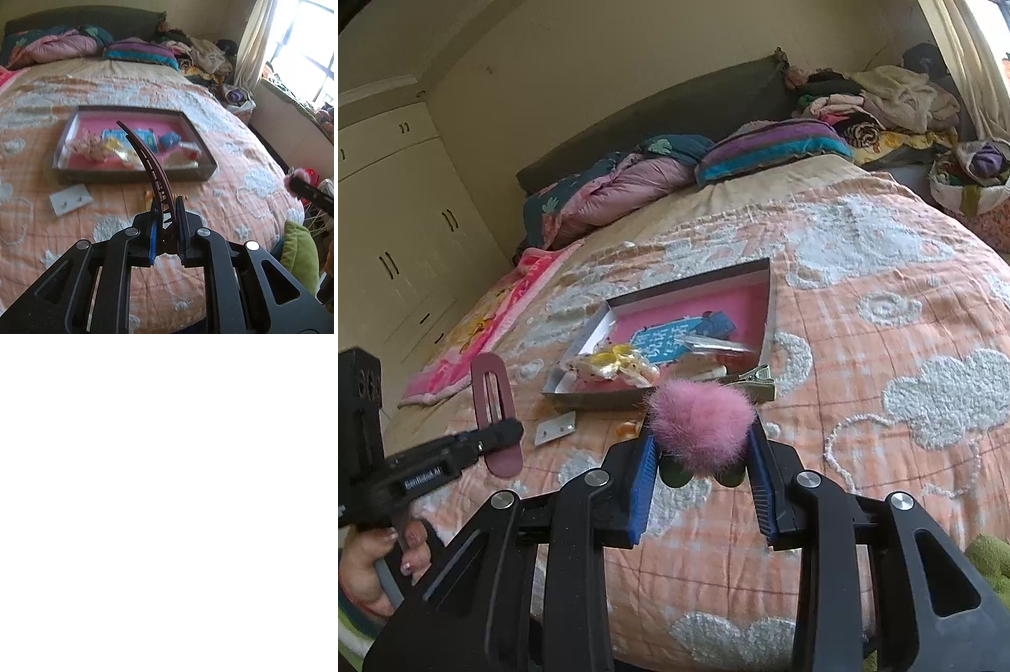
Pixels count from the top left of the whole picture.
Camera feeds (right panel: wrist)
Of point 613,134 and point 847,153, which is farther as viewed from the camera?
point 613,134

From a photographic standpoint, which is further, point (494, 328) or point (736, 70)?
point (736, 70)

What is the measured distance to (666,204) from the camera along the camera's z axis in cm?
123.3

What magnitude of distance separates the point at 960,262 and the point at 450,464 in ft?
1.82

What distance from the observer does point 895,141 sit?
41.06 inches

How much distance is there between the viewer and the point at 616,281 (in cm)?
71.0

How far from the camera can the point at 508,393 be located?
0.23 meters

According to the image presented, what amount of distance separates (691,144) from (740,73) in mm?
920

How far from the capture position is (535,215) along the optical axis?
4.636 ft

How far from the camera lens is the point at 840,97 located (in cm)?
108.3

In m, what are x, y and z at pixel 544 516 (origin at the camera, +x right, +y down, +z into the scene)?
(-0.033, 0.044, 0.065)

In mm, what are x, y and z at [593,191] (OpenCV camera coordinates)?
(-384, -668, 1337)

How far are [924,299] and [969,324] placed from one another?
2.53 inches

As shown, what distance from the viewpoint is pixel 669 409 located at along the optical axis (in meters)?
0.11

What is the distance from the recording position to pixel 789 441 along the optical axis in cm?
24.5

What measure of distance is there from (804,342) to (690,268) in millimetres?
337

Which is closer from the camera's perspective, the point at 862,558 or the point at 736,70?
the point at 862,558

